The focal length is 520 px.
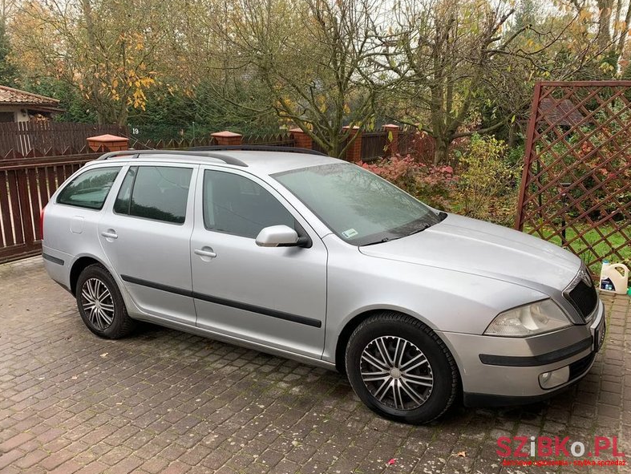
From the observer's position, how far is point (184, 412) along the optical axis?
3.41 metres

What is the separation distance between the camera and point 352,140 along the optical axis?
33.0 ft

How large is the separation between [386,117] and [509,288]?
7435 mm

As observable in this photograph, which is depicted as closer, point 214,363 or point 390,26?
point 214,363

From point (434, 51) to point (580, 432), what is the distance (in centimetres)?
643

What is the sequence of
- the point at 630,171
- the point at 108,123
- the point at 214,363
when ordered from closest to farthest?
the point at 214,363, the point at 630,171, the point at 108,123

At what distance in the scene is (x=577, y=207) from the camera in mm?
5915

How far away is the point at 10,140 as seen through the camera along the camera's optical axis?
1520cm

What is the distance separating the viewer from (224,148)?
5.15 metres

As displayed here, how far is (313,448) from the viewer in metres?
2.99

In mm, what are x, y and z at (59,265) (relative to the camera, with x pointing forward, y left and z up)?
(4818, 2390, -262)

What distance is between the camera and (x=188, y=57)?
38.4 feet

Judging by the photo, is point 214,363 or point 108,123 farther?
point 108,123

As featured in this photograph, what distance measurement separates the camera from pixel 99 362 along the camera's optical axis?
4.19 metres

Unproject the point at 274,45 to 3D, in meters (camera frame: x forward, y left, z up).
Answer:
(8.98, 0.71, 3.34)

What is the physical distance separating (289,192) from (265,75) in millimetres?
6047

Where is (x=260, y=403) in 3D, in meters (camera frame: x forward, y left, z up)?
(3.51, 0.38, -1.13)

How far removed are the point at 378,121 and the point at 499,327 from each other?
939 centimetres

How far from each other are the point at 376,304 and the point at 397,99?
6.52 m

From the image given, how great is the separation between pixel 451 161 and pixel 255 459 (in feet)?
33.4

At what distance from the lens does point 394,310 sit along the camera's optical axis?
3.07m

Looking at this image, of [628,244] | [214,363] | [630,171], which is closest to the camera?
[214,363]

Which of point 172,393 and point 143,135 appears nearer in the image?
point 172,393
